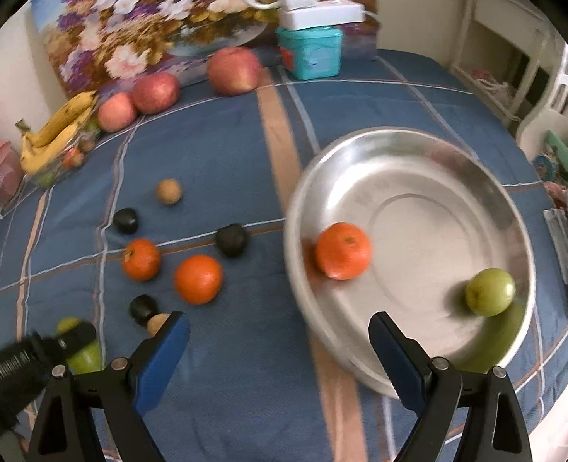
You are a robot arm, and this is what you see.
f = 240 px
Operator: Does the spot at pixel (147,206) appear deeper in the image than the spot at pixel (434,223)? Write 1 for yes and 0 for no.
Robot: 1
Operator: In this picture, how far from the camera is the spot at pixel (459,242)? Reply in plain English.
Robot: The camera sees the spot at pixel (459,242) at a depth of 184 millimeters.
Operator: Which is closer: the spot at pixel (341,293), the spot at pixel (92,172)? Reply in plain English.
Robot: Comparing the spot at pixel (341,293) and the spot at pixel (92,172), the smaller distance from the camera belongs to the spot at pixel (341,293).
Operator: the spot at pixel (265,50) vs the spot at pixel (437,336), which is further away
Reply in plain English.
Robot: For the spot at pixel (265,50) versus the spot at pixel (437,336), the deeper object is the spot at pixel (265,50).
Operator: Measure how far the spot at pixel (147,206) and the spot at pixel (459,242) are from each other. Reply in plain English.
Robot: As the crow flies, the spot at pixel (147,206) to the spot at pixel (459,242) is 324 millimeters.
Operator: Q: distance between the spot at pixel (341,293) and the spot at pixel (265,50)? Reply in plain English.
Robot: Measured in 3D, the distance from the spot at pixel (341,293) to the spot at pixel (265,50) is 406 millimeters.
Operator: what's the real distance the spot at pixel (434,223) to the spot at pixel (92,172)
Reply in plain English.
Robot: The actual distance between the spot at pixel (434,223) and the spot at pixel (92,172) is close to 455 millimeters.
